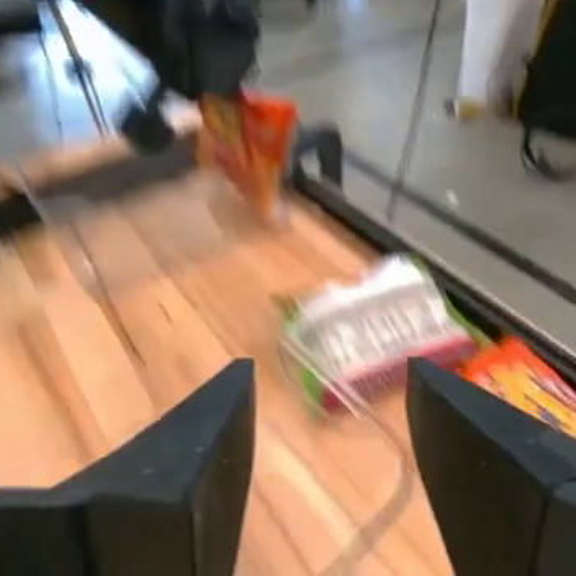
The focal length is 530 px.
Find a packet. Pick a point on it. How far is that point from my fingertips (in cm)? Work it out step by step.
Where the fingertips would meet: pixel (337, 376), depth: about 10.9 cm
Packet: pixel (249, 130), depth: about 50.8 cm
Forward = object depth - fingertip depth = 50.8 - 10.9 = 39.9 cm
Right of the fingertips: about -4.6 cm
Down from the fingertips: about -16.9 cm
Straight-line distance = sqrt(forward^2 + right^2 + down^2) = sqrt(39.9^2 + (-4.6)^2 + (-16.9)^2) = 43.6 cm
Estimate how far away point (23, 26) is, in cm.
80.3
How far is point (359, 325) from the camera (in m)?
0.40
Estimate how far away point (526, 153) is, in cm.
216.8
